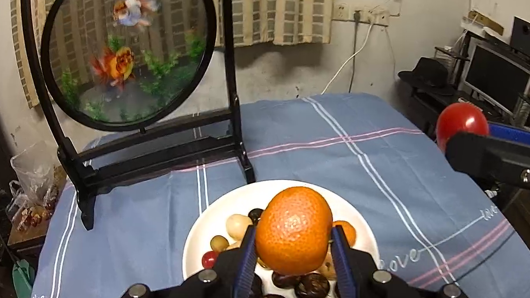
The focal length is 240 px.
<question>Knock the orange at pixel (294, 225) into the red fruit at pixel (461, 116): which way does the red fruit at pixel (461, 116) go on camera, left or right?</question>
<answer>right</answer>
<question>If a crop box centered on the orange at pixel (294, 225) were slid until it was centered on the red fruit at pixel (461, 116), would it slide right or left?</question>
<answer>right</answer>
